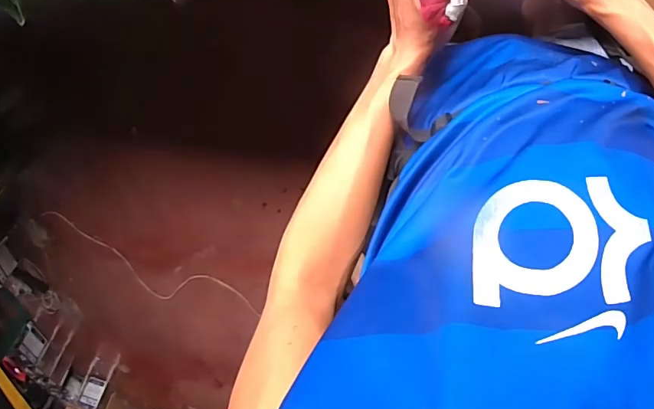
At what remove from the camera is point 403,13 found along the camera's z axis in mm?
414

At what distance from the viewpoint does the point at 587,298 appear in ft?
0.70

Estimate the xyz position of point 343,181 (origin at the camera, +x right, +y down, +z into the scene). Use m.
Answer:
(0.014, -0.019, 0.403)

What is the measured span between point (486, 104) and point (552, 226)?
0.423ft

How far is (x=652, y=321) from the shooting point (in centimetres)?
18.2

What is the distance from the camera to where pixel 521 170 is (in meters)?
0.27

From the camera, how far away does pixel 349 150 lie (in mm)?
412

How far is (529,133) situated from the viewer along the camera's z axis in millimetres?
293

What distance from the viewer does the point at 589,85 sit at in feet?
1.05

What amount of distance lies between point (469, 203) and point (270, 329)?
0.558 feet

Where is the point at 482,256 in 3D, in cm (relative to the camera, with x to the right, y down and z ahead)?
(8.3, 3.0, 24.7)

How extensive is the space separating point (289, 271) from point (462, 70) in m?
0.26

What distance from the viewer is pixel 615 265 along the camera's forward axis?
22.0 centimetres

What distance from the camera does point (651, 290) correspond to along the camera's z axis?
0.20 meters

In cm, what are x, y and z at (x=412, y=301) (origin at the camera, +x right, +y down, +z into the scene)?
(4.4, 5.2, 24.5)
